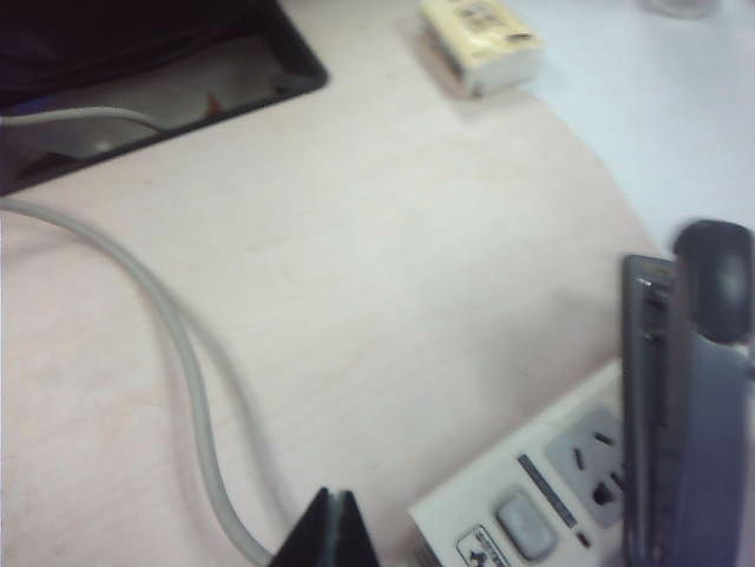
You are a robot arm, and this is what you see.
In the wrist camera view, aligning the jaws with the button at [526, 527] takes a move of 59 mm right and 91 mm down.
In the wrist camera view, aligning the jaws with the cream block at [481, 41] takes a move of 66 mm right and 49 mm up.
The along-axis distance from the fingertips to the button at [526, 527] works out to 63 mm.
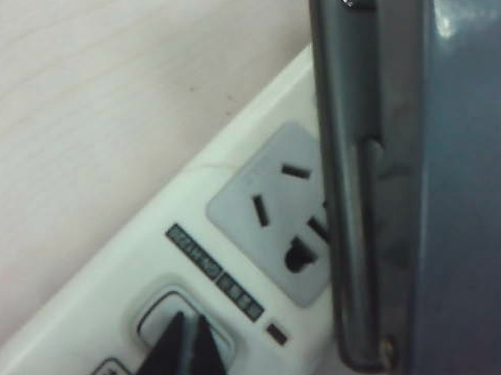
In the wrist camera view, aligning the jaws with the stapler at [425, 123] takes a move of 43 mm right and 40 mm up.
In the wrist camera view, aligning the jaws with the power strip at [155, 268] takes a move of 9 mm left and 0 mm up.
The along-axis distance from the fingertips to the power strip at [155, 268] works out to 15 mm.
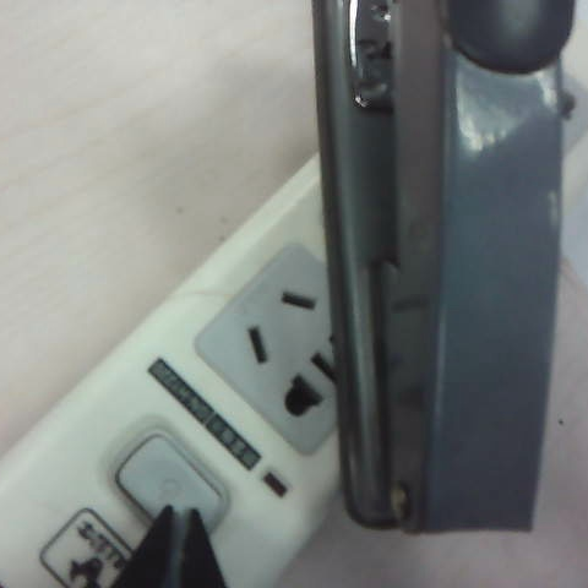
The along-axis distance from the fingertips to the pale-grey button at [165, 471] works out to 14 mm.
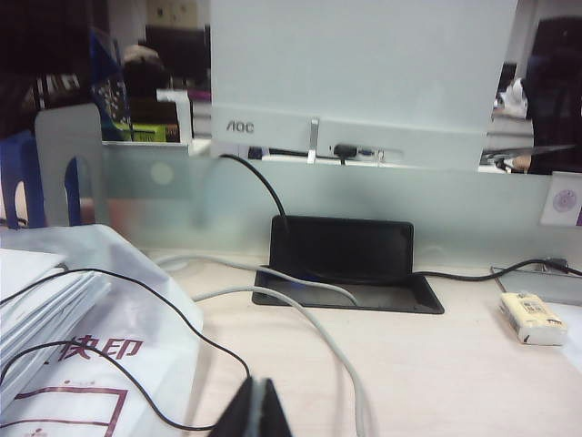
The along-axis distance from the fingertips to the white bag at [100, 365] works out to 206 mm.
